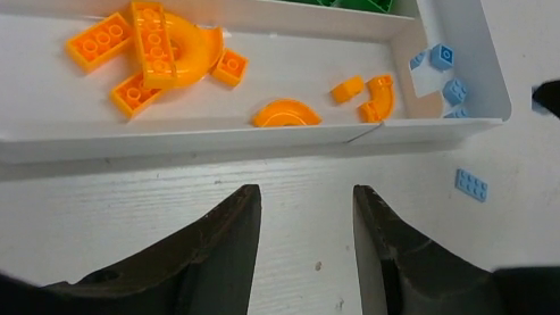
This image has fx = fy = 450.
* **remaining end effector advance to the small blue brick seen at column 469, row 184 (centimeters):** 11.6
* **TCP lateral offset to the tiny pale blue brick seen at column 454, row 90 (centimeters; count right as positive):** 10.7
* **the small blue brick seen at column 469, row 184 left/right of gripper:** right
* **depth to the tiny pale blue brick seen at column 454, row 90 (centimeters):** 35.8
* **end effector lateral offset to the white tray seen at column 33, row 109 (centimeters; count right as positive):** -13.4
* **fingertip plane to the white tray (centimeters):** 6.3
